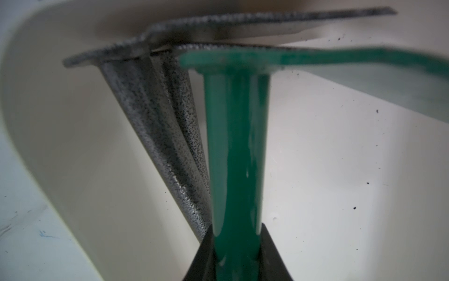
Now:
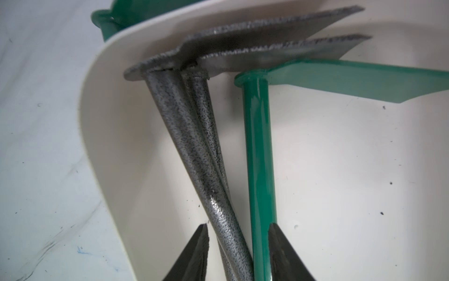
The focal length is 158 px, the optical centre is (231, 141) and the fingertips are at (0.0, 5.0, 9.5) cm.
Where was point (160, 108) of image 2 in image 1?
[124, 109]
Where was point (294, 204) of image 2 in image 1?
[275, 199]
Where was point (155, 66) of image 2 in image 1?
[111, 55]
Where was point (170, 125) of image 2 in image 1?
[139, 131]
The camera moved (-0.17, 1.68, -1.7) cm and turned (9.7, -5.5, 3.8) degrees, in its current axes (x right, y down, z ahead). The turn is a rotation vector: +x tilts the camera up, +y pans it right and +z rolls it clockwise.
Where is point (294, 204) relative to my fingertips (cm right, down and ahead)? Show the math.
Same point in image 1: (275, 199)
Lens distortion: small
With the camera's turn undone = (275, 199) rotated by (-9.7, 5.5, -3.8) degrees = (302, 230)
Disparity in y = 230 - 204 = 26 px
Pixels from centre = 230 - 141 = 89 px
Depth = (focal length * move down - pixels from centre * move ahead) / disparity = (158 * 1.68 - 89 * (-1.7)) / 26 = (265.44 - (-151.3)) / 26 = 416.74 / 26 = 16.0 cm
Right of the camera: about 6.4 cm
Down from the camera: about 6.0 cm
From the fingertips = (right, down, depth) - fingertips = (6.4, 6.0, 16.0) - (0.0, 5.0, 9.5) = (6.4, 1.0, 6.5) cm
If I closed now, would that point be between the fingertips? no
